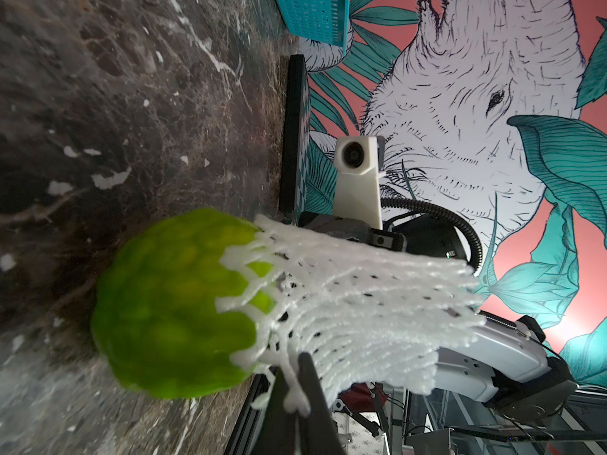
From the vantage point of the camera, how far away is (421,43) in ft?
2.027

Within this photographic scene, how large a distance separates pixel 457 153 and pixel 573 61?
286 mm

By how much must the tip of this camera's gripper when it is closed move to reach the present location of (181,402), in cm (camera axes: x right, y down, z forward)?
(-7.9, 6.2, 7.5)

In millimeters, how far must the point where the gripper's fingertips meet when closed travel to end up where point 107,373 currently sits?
87

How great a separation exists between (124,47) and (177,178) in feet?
0.215

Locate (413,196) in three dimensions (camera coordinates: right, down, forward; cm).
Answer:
(28.6, -7.7, 67.9)

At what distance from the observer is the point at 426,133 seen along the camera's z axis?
650mm

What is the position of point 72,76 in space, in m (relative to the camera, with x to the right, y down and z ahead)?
(-0.086, -0.053, 0.091)

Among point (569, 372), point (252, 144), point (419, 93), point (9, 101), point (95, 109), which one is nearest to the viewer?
point (9, 101)

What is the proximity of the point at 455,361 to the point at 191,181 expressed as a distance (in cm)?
42.8

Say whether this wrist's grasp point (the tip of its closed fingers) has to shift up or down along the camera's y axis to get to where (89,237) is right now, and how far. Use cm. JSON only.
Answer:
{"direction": "up", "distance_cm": 4.4}

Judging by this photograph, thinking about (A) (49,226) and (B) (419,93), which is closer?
(A) (49,226)

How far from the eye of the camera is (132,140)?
0.394 feet

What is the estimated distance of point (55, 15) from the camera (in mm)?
84

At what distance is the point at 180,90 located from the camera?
155 millimetres

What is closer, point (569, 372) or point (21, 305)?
point (21, 305)

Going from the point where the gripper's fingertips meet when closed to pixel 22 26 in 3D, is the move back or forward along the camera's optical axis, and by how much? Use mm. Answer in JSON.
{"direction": "back", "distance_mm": 22}

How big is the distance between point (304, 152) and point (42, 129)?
1.530ft

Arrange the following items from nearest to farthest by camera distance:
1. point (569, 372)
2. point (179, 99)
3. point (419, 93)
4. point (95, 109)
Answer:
point (95, 109), point (179, 99), point (569, 372), point (419, 93)

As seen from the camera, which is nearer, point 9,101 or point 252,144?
point 9,101

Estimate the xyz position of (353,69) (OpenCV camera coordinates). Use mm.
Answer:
(127, -379, 648)

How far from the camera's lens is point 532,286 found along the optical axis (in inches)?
26.75

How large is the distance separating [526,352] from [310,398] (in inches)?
15.04

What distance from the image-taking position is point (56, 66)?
8.5 centimetres

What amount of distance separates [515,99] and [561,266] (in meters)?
0.403

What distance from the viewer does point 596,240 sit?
63.5cm

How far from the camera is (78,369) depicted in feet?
0.325
